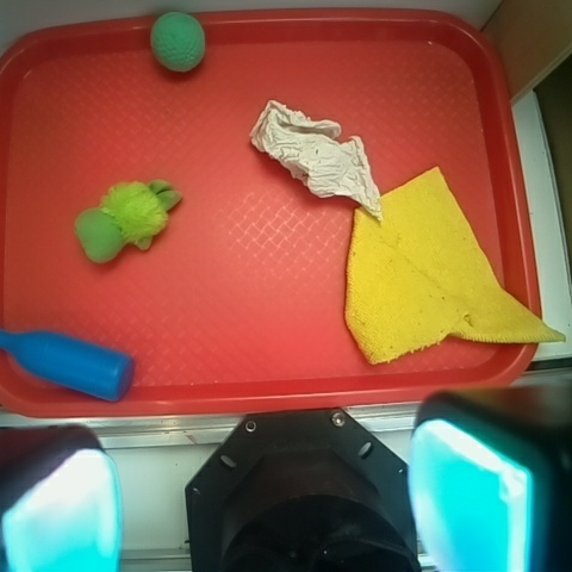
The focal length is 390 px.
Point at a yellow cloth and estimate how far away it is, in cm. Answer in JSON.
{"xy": [424, 272], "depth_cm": 31.9}
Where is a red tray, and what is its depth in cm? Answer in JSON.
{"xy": [252, 346], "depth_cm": 31.9}
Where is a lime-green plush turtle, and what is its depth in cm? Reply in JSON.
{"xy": [122, 218], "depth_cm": 30.2}
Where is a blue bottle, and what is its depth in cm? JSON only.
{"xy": [58, 360], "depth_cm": 28.6}
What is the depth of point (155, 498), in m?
0.31
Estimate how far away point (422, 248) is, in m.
0.32
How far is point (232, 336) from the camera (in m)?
0.32
